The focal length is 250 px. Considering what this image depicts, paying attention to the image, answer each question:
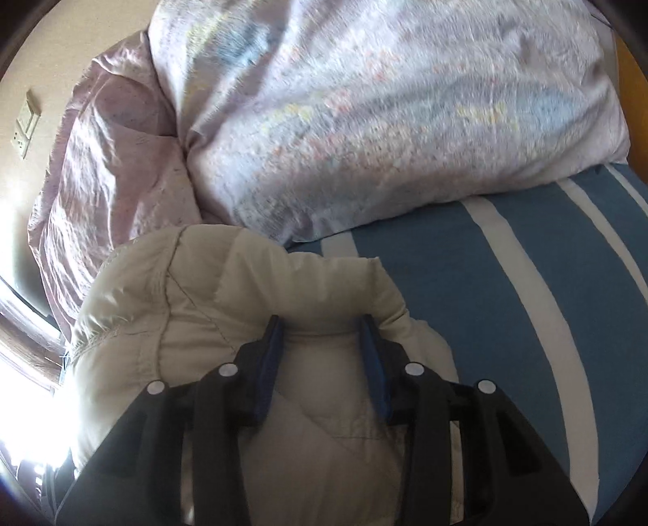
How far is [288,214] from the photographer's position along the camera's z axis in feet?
0.671

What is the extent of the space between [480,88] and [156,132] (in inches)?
11.88

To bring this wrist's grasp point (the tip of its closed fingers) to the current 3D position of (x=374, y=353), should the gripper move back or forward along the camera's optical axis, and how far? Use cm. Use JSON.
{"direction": "back", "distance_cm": 4.3}

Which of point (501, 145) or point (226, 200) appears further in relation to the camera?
point (226, 200)

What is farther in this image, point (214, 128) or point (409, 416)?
point (214, 128)

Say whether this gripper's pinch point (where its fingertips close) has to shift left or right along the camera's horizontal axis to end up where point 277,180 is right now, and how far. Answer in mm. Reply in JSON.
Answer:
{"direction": "left", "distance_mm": 36}

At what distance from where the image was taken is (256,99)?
173 millimetres

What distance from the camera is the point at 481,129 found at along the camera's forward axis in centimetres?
13.2

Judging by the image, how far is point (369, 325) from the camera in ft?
0.331

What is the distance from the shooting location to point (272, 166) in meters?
0.178

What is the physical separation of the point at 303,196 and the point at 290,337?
0.118m

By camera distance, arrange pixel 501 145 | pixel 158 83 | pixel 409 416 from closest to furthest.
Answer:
pixel 409 416, pixel 501 145, pixel 158 83

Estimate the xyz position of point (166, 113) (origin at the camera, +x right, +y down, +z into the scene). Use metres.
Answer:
(-0.175, -0.169, 0.200)

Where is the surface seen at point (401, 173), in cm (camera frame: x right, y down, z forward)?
(5.6, -6.5, 16.5)

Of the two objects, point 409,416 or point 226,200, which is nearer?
point 409,416

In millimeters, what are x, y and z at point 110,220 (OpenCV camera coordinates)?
(-230, -47, 194)

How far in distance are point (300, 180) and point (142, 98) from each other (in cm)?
21.2

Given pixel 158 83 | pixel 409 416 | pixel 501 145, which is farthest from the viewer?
pixel 158 83

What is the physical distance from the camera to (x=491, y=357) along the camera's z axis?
119 millimetres

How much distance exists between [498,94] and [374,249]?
0.161 m

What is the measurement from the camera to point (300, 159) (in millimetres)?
170

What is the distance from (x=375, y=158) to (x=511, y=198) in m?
0.138

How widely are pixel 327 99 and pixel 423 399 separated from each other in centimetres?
17.4

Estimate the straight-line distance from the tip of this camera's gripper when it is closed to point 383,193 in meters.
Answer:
0.112

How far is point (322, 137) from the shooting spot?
0.158m

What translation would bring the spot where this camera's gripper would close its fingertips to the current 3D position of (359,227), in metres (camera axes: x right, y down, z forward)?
(0.031, -0.069, 0.086)

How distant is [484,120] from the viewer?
12.7 cm
